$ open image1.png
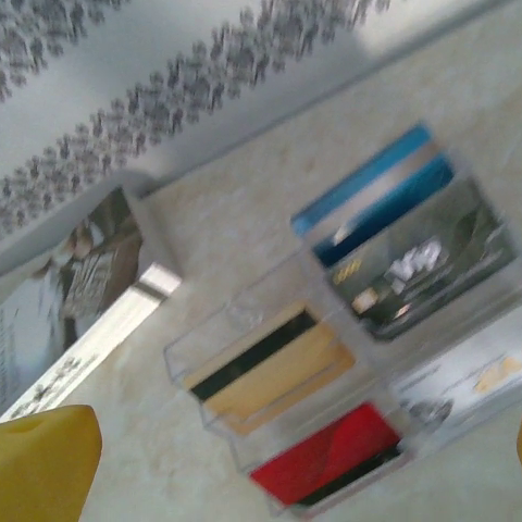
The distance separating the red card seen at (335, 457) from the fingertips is 171 mm.
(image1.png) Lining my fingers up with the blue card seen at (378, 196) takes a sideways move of 37 mm right.
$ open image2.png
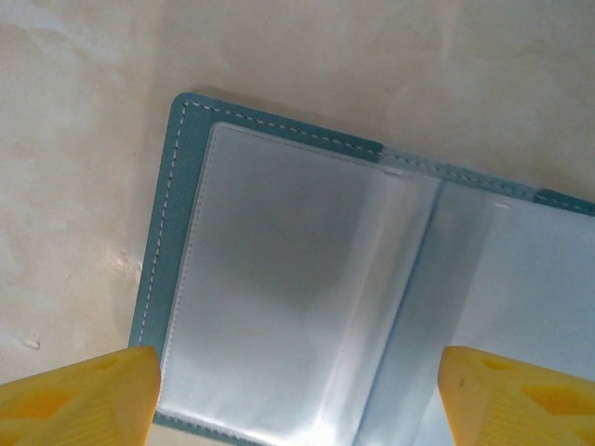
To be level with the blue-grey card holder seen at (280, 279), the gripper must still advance 20 mm.
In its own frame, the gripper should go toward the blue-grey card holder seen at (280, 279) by 6 mm left and 12 mm up.
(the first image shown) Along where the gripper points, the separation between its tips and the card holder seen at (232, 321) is 248 mm.
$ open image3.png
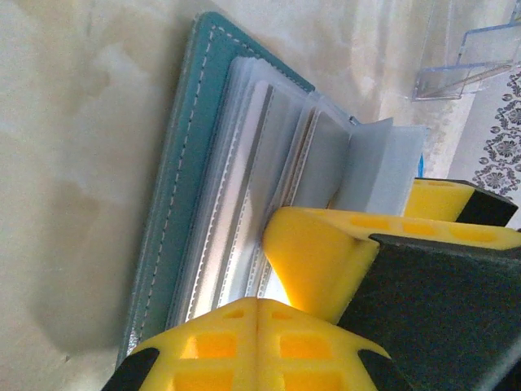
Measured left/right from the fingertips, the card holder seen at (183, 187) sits 19 mm left.
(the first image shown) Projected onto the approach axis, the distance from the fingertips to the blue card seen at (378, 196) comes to 146 mm.
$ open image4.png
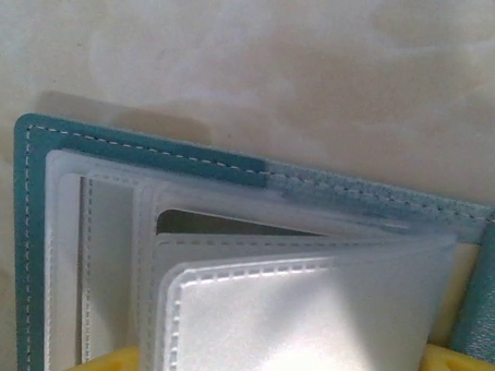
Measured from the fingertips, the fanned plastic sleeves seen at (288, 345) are 26 mm away.
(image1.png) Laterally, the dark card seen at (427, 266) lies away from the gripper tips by 62 mm right.
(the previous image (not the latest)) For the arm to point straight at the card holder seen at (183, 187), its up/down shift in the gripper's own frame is 39 mm up.
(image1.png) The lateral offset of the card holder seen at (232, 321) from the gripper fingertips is 66 mm left.
